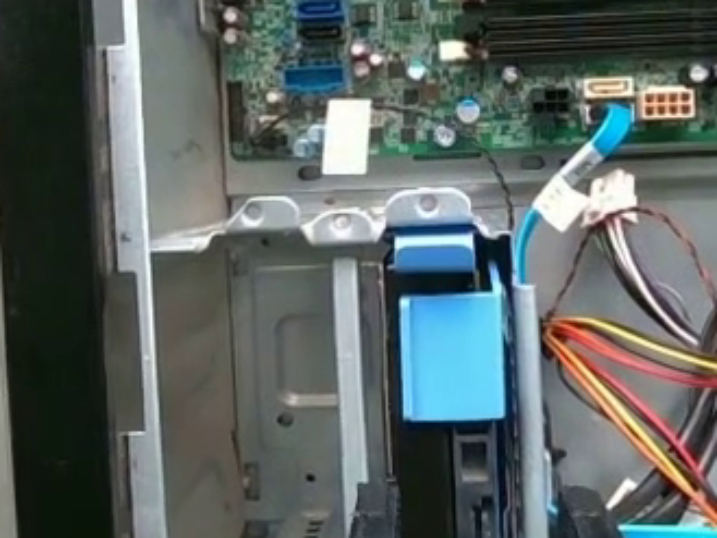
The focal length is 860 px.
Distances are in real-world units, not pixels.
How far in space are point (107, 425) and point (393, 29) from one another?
190mm

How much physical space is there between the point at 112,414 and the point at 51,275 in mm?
29

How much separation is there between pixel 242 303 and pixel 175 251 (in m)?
0.16

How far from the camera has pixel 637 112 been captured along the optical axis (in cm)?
29.8

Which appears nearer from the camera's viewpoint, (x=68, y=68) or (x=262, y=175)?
(x=68, y=68)

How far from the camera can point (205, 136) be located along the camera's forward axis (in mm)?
302

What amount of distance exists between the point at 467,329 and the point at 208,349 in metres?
0.15

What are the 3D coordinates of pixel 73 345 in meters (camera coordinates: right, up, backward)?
(-0.054, -0.014, -0.169)

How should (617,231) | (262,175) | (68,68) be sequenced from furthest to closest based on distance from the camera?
(262,175) → (617,231) → (68,68)

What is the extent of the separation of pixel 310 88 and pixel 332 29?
2.3cm

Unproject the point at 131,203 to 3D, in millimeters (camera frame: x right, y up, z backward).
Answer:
(-44, 13, -171)

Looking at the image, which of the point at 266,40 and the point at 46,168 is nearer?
the point at 46,168

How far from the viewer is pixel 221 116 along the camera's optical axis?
32.1 cm

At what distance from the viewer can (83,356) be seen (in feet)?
0.55

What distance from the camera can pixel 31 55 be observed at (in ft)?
0.54

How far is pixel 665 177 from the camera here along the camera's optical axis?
317 mm

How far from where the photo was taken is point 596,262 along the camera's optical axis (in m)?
0.32

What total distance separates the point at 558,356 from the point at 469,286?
11.4 centimetres

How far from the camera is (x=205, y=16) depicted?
0.978ft

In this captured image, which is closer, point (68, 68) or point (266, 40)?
point (68, 68)

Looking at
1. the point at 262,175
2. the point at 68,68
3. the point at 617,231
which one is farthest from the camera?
the point at 262,175

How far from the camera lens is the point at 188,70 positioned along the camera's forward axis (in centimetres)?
28.2

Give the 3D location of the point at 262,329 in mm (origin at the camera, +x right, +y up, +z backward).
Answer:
(-37, -23, -341)
